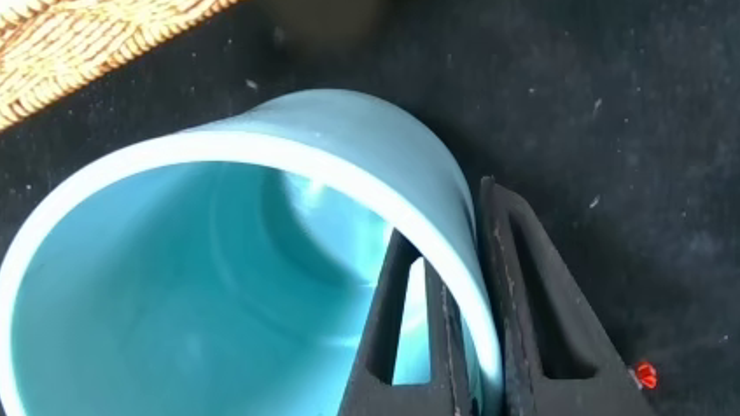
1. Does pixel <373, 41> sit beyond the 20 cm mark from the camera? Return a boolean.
False
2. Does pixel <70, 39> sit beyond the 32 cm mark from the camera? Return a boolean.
False
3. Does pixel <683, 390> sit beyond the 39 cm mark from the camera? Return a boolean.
False
